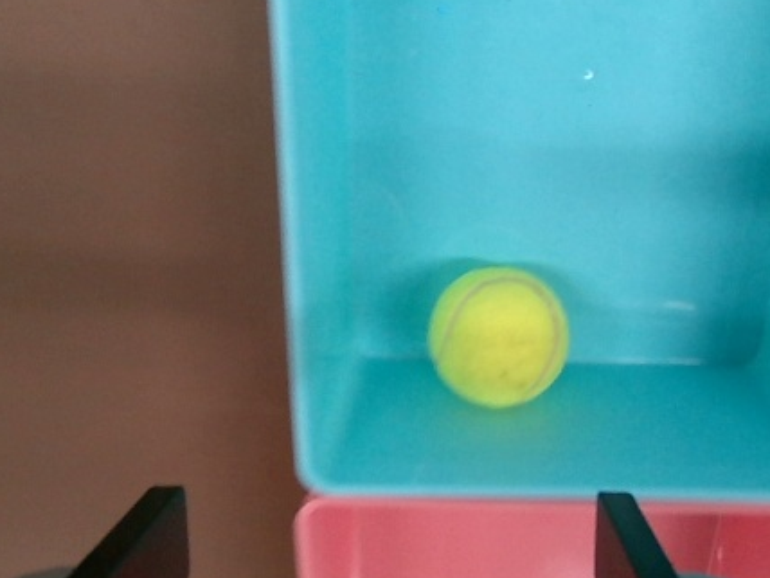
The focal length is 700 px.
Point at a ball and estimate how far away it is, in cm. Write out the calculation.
Position in the image: (497, 337)
Edge pixels: (427, 337), (569, 337)
Apparent size = 569 − 427 = 142 px
True size ≈ 6.6 cm
Distance from the camera = focal length × true size ÷ apparent size = 700 × 6.6 ÷ 142 = 32.5 cm
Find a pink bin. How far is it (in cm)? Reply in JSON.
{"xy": [403, 575], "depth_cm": 41.9}
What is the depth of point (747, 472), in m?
0.296
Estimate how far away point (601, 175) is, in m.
0.336
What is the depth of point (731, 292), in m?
0.355
